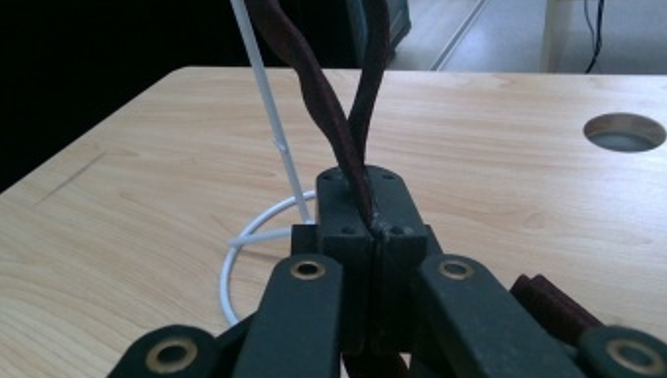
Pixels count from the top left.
How far into the scene is the strap at (339, 123), counting from the camera (cm)? No need to be exact. Leave out the unit.
9
What's the z-distance of the spot at (455, 189) from the camera (cm)? No need to be exact. Leave out the unit.
30
Say how far the desk at (624, 132) is from the stand at (244, 262). Measure in cm. No need to be exact. Leave out the unit.
29
How far is the strap at (339, 123) located from the spot at (455, 189) (cm)? No need to be exact. Leave out the unit.
22
At what distance from the camera does the spot at (573, 268) appear (cm)? No need to be exact. Leave out the unit.
23
